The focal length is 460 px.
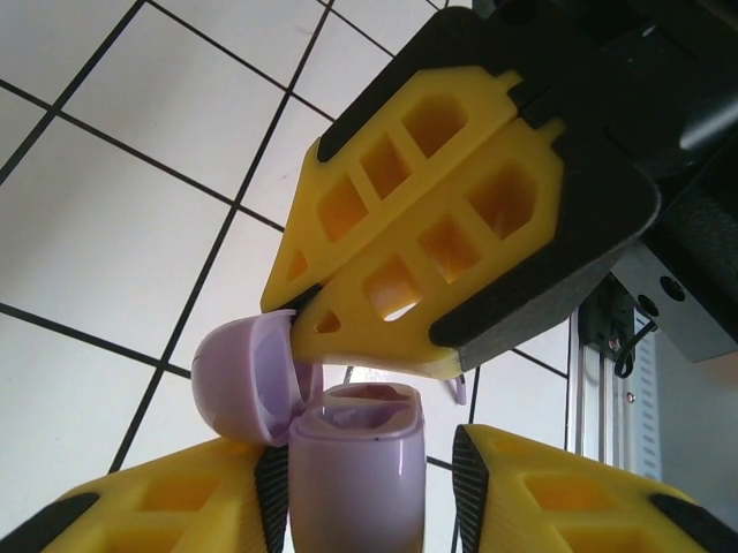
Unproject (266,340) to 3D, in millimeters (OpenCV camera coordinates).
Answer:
(-17, 10, 76)

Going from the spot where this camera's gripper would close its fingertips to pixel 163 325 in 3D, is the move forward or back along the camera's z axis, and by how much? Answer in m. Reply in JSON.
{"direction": "forward", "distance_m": 0.134}

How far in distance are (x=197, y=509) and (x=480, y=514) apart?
46mm

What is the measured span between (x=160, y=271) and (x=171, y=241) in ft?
0.059

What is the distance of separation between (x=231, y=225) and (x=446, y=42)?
0.204m

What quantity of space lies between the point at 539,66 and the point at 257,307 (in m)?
0.210

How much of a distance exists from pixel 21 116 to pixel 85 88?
36 millimetres

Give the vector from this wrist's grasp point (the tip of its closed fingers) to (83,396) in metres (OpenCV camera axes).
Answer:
(-0.128, 0.019, 0.108)

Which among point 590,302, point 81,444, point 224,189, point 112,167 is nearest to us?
point 81,444

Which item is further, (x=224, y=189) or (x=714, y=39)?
(x=224, y=189)

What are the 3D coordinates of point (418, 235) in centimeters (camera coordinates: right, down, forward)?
(0.9, -0.8, 8.0)

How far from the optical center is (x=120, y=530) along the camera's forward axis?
6.0 cm

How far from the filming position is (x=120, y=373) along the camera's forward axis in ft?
0.696

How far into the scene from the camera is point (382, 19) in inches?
15.33

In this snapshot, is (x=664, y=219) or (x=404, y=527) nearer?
(x=404, y=527)

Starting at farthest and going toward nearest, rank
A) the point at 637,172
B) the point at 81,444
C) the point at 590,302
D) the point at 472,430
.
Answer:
the point at 590,302 > the point at 81,444 > the point at 472,430 > the point at 637,172

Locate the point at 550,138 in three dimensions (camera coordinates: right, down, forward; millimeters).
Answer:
(28, -22, 70)

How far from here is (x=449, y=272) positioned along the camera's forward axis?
82 mm

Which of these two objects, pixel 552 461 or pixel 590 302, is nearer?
pixel 552 461

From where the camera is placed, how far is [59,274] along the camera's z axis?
21.0 centimetres

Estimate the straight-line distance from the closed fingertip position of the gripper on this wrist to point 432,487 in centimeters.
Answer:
21.4

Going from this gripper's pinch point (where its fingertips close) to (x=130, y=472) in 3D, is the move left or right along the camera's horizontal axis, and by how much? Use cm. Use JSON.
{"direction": "left", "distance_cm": 3.9}

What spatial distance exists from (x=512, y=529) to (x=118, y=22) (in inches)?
12.49

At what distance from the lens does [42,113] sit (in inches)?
8.91

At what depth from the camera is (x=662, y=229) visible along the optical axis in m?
0.098

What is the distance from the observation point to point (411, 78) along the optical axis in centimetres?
8.4

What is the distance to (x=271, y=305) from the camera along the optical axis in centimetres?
9.3
